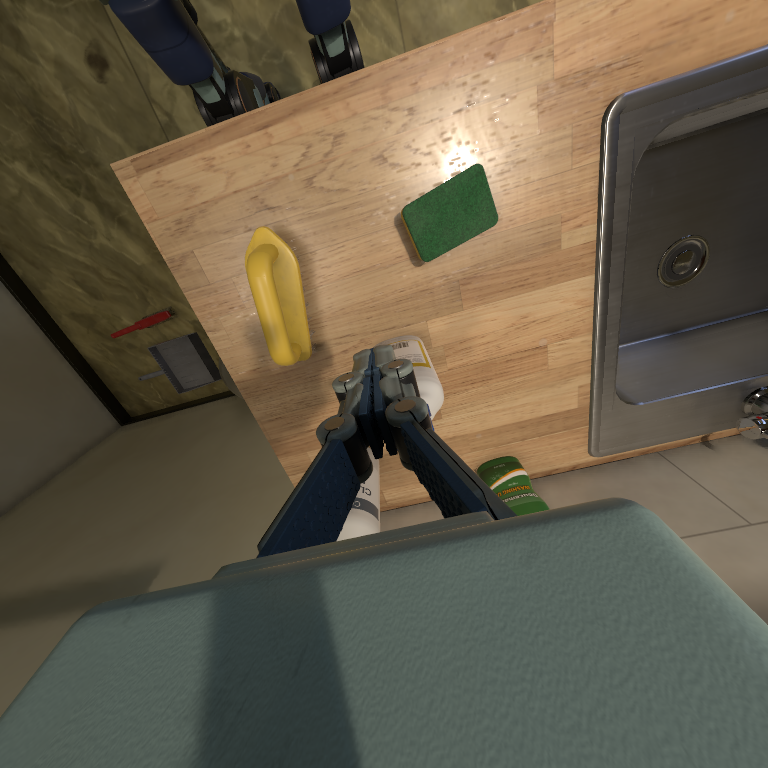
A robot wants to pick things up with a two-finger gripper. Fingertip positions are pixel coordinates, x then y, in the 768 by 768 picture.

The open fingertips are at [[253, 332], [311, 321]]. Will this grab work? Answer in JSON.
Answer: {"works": true}

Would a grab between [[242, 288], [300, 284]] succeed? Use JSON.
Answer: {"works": true}

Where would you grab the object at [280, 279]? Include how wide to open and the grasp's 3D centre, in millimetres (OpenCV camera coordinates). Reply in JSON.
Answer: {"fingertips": [[241, 291], [309, 315]], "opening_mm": 79, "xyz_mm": [-126, -94, 346]}

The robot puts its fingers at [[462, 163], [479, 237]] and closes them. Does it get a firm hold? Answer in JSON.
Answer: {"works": true}

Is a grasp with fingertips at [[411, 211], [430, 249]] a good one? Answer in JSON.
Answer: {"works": false, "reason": "too_narrow"}

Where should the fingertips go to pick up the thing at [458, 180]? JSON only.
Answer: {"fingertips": [[431, 178], [459, 252]]}

